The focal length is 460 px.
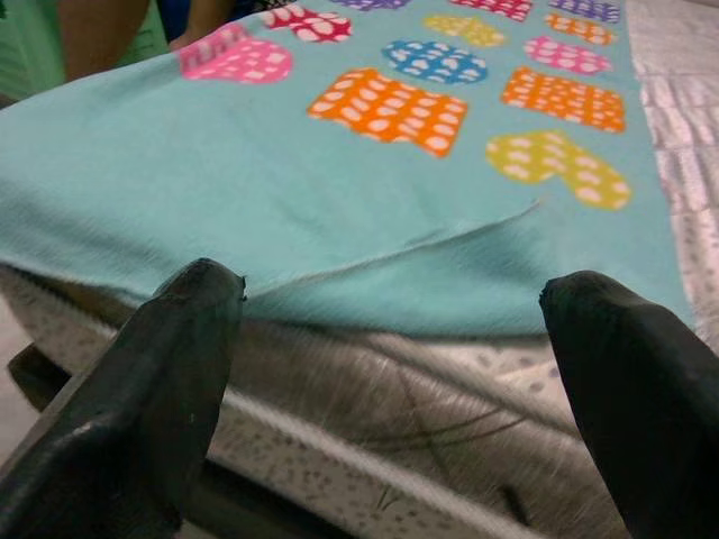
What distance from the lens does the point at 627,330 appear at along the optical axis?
2.84 inches

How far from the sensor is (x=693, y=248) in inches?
13.88

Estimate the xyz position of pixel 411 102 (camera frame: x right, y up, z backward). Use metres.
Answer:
(0.053, 0.165, -0.467)

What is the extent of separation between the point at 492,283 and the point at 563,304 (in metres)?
0.159

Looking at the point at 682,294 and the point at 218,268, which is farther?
the point at 682,294

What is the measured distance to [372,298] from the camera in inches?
9.51

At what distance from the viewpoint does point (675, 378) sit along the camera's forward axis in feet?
0.204

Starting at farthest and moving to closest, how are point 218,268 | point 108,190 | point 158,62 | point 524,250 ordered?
point 158,62 > point 108,190 > point 524,250 > point 218,268

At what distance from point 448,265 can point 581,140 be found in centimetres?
29.7

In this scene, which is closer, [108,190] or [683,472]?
[683,472]

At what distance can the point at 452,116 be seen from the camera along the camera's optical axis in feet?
1.492

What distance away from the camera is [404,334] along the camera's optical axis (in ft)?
0.797

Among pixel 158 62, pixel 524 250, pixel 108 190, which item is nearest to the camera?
pixel 524 250

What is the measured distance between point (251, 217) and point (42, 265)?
0.420 feet

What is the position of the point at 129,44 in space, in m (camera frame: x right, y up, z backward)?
(-0.406, 0.392, -0.816)

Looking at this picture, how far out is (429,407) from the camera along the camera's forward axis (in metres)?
0.234

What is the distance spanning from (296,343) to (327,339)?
17 mm

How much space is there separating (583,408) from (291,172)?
0.930 feet

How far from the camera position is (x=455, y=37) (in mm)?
648

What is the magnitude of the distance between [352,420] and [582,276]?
0.600ft

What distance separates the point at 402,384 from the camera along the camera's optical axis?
236 mm

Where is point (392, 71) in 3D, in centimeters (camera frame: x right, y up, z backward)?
(3.8, 22.0, -52.1)

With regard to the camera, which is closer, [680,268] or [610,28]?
[680,268]
